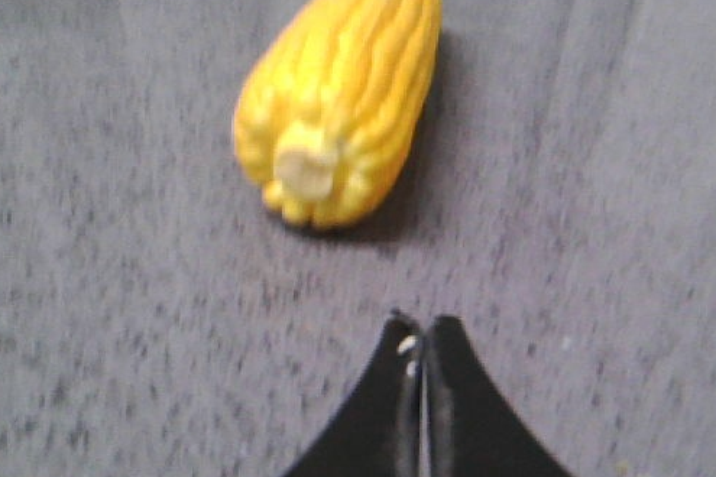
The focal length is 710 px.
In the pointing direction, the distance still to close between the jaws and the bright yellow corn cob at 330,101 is 8 centimetres.
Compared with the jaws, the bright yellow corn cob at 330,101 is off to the left.
